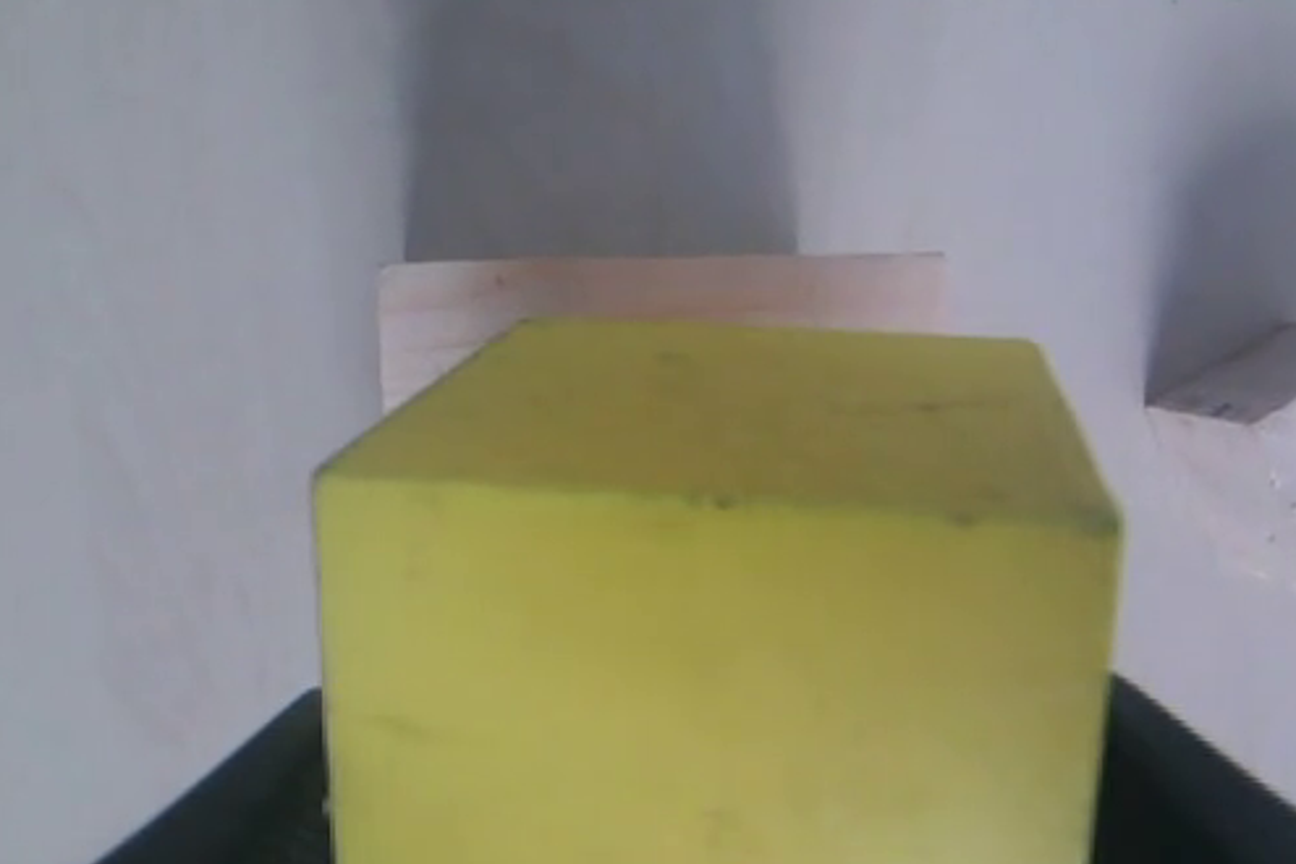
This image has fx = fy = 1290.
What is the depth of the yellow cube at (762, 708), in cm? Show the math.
Physical size ~ 5.8 cm
Endpoints: (325, 708), (1106, 708)
Size in pixels = 1106 - 325 = 781 px
Depth = focal length * physical size / size in pixels = 1290 * 5.8 / 781 = 9.6 cm
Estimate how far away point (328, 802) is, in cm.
10.1
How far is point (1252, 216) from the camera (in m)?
0.281
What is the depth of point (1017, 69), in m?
0.269
